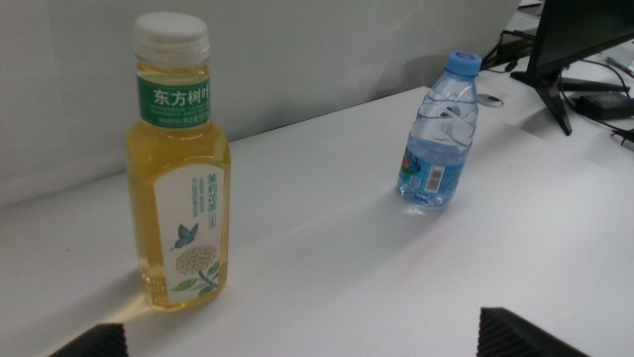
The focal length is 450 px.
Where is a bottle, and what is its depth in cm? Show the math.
Pixel: (176, 145)
Edges: (126, 163), (228, 159)
Size in the image = sqrt((228 - 126)**2 + (163 - 159)**2) = 102 px
Physical size ~ 6.0 cm
Distance = focal length * physical size / size in the image = 450 * 6.0 / 102 = 26.5 cm
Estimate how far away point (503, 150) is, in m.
0.617
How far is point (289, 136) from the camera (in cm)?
56.7
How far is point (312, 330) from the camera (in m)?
0.338
